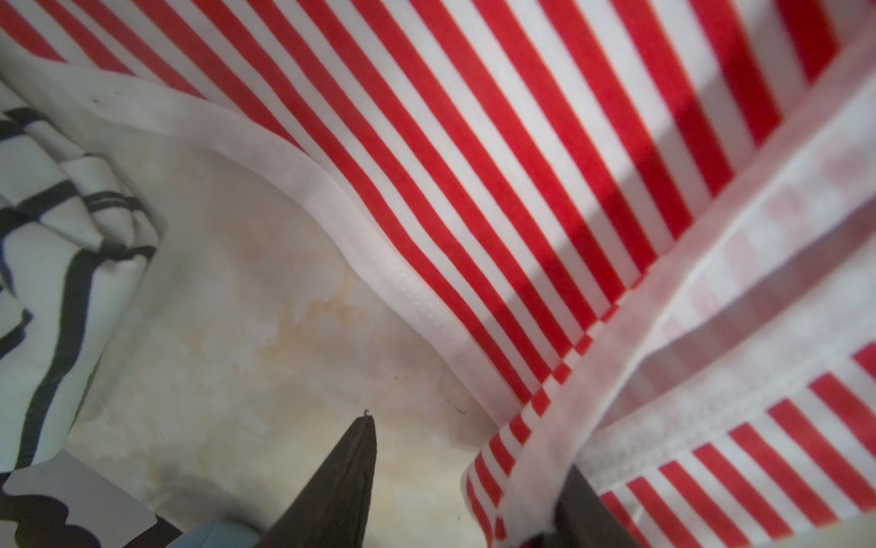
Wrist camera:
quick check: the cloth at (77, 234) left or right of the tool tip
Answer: left
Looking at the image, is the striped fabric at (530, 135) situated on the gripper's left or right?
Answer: right
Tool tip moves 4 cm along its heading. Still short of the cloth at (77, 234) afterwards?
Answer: nope
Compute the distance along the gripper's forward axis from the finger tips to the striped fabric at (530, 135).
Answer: 1.2 cm
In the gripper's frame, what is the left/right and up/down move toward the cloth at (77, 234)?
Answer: left: 10.1 cm, up: 5.6 cm
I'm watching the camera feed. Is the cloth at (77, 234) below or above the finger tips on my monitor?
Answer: above
